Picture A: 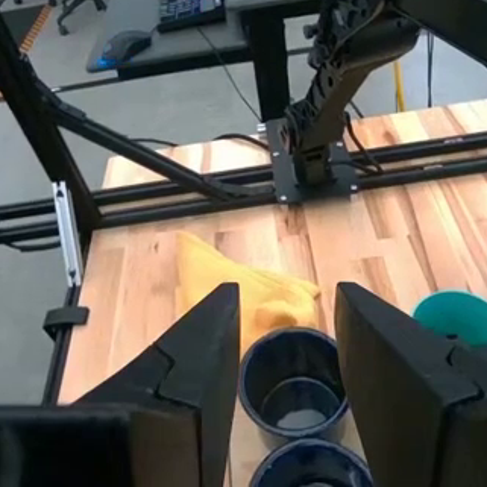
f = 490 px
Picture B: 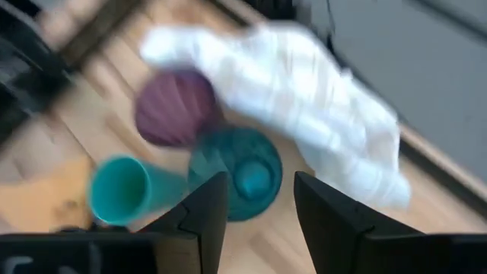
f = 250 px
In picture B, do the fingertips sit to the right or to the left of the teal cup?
right
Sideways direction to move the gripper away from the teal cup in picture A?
left
